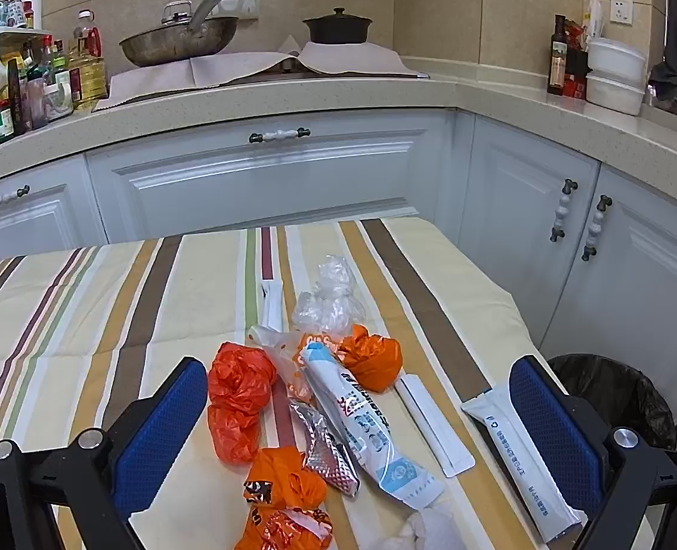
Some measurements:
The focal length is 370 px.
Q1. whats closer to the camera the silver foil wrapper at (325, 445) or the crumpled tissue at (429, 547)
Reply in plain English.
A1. That would be the crumpled tissue.

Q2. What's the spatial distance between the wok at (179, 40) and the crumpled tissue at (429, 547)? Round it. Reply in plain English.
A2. Estimated: 0.91 metres.

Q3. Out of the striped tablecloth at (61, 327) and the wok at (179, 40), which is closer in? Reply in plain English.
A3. I'd say the striped tablecloth.

